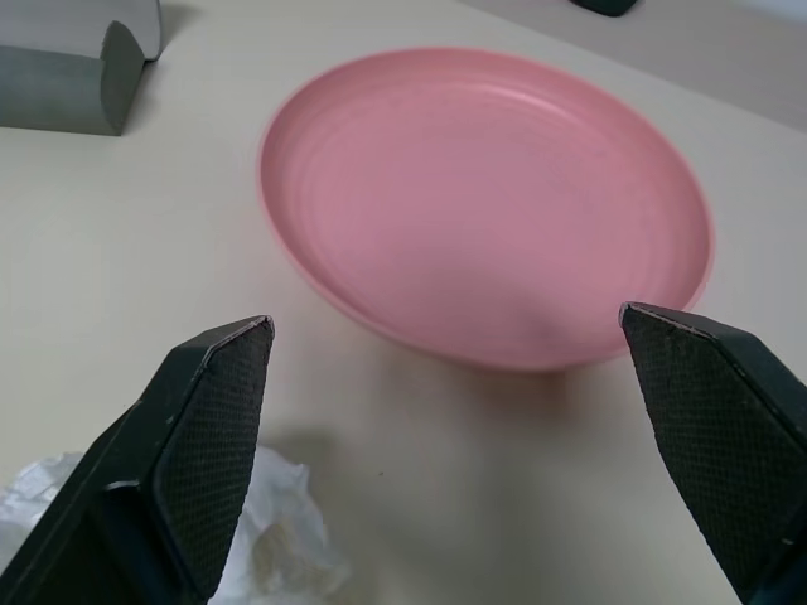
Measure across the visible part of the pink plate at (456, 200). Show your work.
Physical span: about 19.2 cm
Edge pixels: (262, 152), (709, 264)
Span in the image = sqrt((709 - 262)^2 + (264 - 152)^2) = 461 px
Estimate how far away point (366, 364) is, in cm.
17.5
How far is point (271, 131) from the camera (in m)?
0.221
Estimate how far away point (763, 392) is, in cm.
6.4
